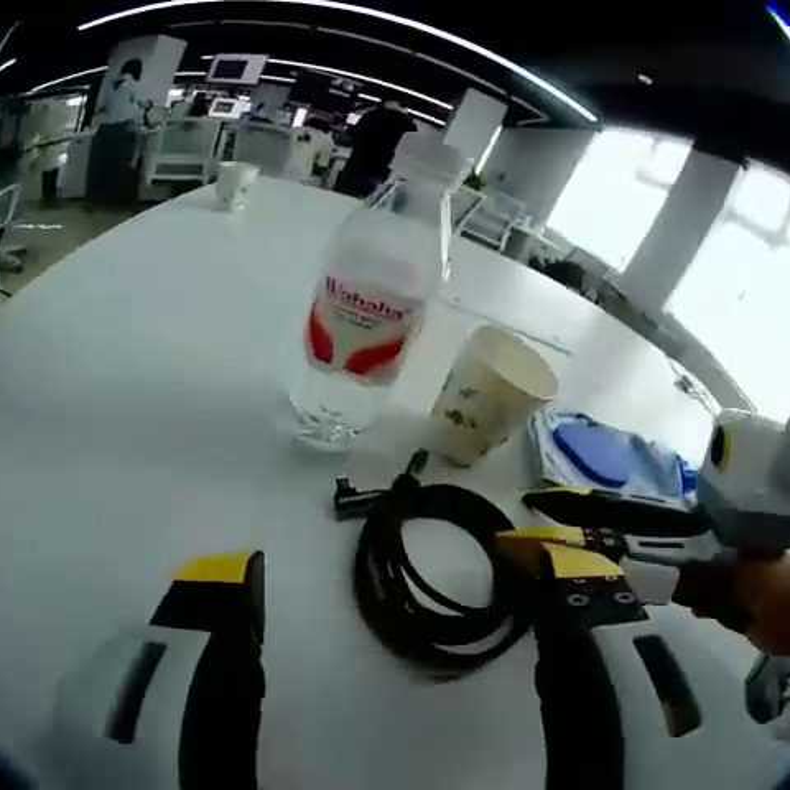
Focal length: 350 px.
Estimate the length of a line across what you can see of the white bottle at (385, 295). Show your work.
Real span ~ 4.6 cm
Edge pixels: (325, 266), (421, 313)
Span in pixels = sqrt((421 - 325)**2 + (313 - 266)**2) = 107 px
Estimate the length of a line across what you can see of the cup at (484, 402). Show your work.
Real span ~ 5.4 cm
Edge pixels: (451, 369), (513, 430)
Span in pixels = sqrt((513 - 451)**2 + (430 - 369)**2) = 87 px
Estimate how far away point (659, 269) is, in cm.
212.0
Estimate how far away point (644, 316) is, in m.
1.935
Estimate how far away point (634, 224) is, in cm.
243.4
